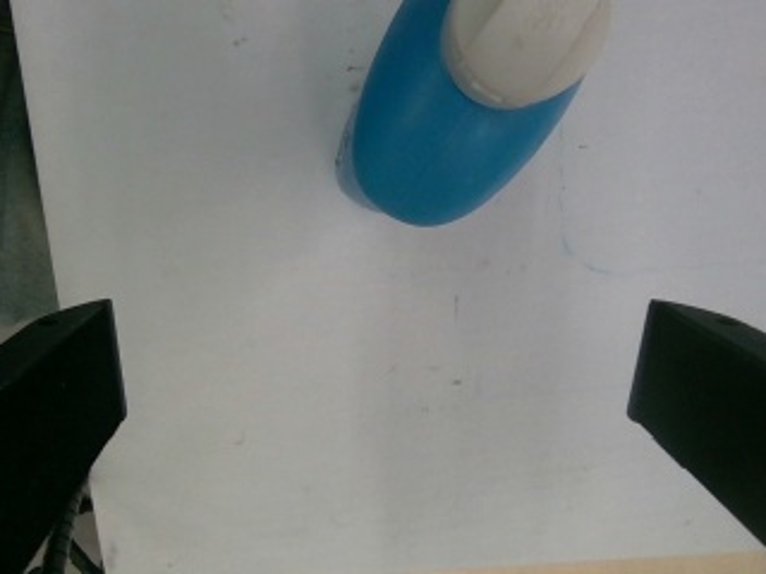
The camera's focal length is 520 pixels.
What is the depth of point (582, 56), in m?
0.109
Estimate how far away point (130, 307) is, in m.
0.306
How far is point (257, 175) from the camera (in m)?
0.293
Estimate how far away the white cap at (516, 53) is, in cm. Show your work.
Real size ≈ 3.1 cm
Edge pixels: (446, 53), (597, 53)
Size in the image = 597 − 446 = 151 px
Distance = focal length × real size ÷ size in the image = 520 × 3.1 ÷ 151 = 10.7 cm
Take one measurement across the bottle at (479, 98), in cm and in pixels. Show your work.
Real size ≈ 4.9 cm
Edge pixels: (379, 49), (548, 133)
Size in the image = √((548 − 379)² + (133 − 49)²) = 189 px
